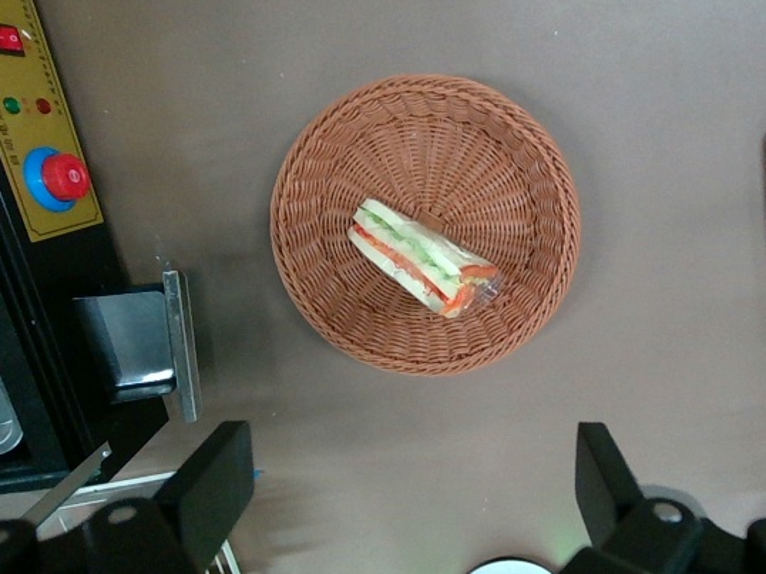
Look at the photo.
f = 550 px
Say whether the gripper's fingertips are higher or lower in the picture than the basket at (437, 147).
lower
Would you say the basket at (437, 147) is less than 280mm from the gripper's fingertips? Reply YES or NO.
NO
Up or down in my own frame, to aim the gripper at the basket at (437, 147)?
up
